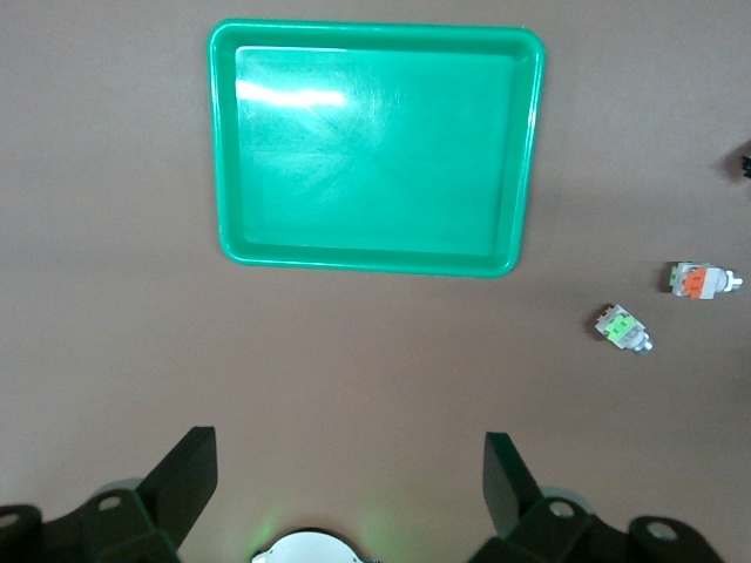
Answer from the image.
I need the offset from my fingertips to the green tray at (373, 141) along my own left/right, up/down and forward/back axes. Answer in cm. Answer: About 0.4 centimeters right, 19.0 centimeters up and 34.8 centimeters forward.
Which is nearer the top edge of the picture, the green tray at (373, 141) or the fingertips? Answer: The green tray at (373, 141) is nearer the top of the picture than the fingertips.
